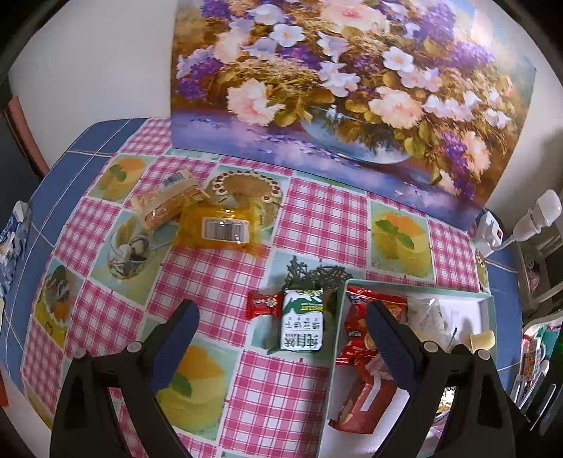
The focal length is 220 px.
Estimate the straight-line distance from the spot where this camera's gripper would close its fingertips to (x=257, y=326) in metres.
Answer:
0.103

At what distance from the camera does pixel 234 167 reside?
0.321 m

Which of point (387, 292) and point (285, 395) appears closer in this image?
point (285, 395)

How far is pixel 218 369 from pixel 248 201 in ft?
0.700

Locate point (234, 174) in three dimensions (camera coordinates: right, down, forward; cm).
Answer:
(-7.0, -10.3, 31.3)

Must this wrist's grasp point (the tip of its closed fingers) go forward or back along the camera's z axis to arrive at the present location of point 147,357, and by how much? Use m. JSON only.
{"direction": "back", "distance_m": 0.070}

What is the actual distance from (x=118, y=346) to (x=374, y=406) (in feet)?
0.937

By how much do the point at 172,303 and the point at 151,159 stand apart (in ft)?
0.888

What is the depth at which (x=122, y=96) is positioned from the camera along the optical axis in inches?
13.75

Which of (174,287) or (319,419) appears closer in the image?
(319,419)

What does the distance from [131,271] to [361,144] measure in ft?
1.174

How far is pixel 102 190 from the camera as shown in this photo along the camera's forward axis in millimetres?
284

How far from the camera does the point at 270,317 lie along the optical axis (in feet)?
0.725

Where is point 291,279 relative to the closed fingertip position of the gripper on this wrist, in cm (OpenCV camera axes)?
(1.3, 0.8, 11.4)

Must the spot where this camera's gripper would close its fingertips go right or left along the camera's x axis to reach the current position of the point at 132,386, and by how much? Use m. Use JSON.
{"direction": "left", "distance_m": 0.048}

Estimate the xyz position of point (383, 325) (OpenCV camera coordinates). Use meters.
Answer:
(0.050, 0.040, 0.090)

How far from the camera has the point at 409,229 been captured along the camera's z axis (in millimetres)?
296

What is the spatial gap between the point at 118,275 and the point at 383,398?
33.5 centimetres

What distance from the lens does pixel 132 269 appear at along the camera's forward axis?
0.748 ft

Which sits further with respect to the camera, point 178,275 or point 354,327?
point 178,275

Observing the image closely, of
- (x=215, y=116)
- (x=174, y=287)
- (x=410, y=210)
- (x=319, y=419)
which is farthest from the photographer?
(x=410, y=210)

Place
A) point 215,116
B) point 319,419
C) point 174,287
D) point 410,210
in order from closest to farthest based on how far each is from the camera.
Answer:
point 319,419 < point 174,287 < point 215,116 < point 410,210

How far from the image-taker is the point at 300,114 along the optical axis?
263mm

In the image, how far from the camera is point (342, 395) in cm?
18.0

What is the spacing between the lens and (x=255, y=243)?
0.261 m

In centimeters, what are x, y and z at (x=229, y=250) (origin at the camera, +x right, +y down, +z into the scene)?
(-6.1, 1.0, 25.5)

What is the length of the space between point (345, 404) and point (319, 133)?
337 millimetres
